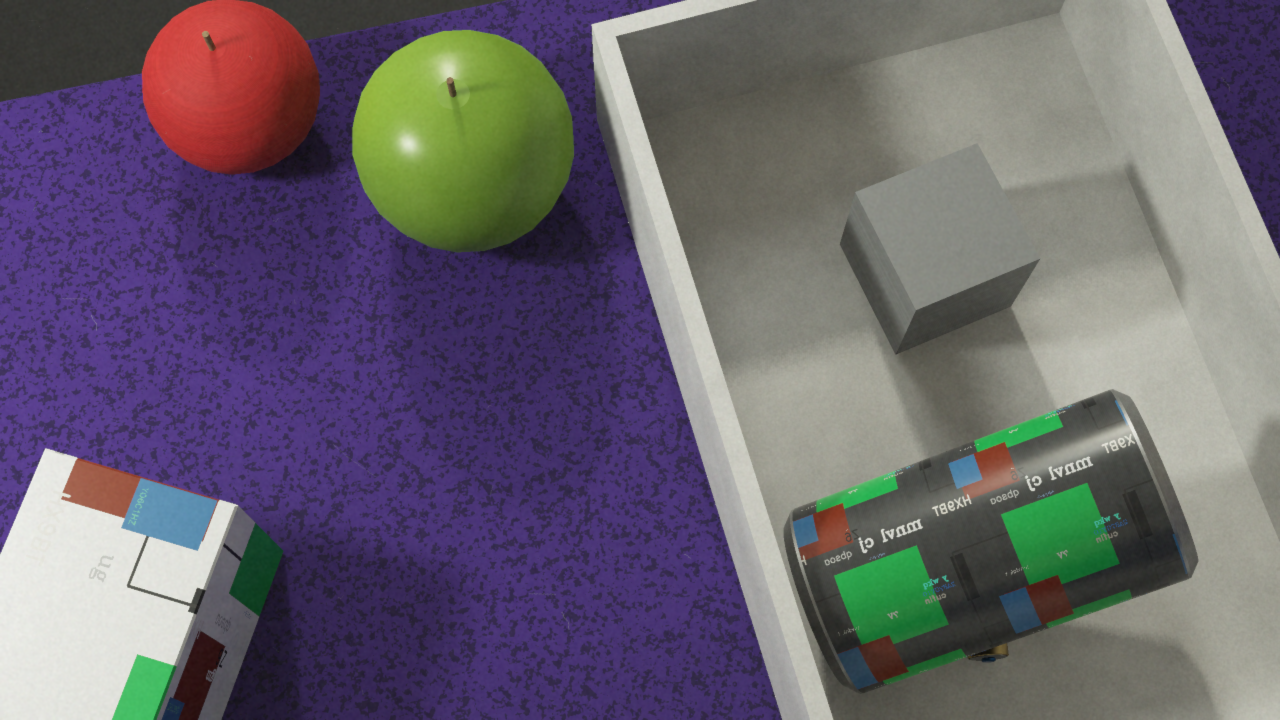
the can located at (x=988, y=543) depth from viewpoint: 20.5 inches
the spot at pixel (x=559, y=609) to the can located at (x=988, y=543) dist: 6.4 inches
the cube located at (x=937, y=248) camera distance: 23.0 inches
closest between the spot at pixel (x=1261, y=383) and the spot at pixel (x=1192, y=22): The spot at pixel (x=1261, y=383)
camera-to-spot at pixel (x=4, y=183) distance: 25.6 inches
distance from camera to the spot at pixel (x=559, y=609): 23.5 inches
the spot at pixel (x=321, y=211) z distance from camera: 25.4 inches
